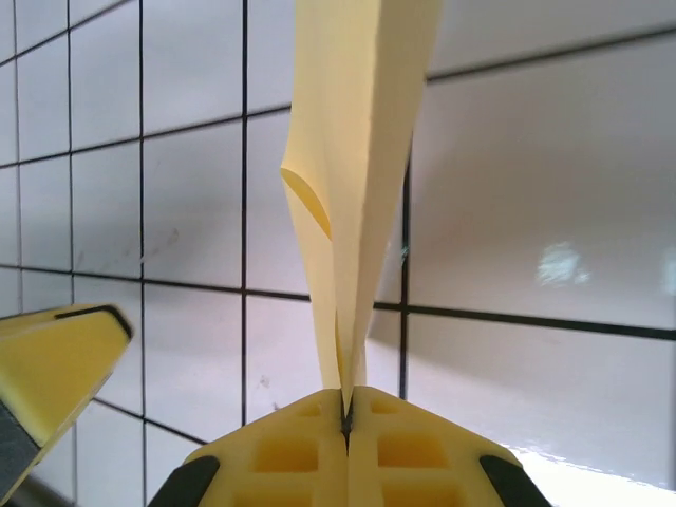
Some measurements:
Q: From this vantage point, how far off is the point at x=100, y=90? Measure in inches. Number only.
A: 12.4
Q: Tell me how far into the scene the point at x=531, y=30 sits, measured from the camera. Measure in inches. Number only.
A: 6.2
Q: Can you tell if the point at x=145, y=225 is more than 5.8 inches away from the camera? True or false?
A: True.
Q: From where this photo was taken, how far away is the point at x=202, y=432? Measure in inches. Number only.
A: 10.5
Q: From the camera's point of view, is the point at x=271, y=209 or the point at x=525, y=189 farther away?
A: point at x=271, y=209
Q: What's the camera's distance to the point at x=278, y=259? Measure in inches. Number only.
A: 8.9
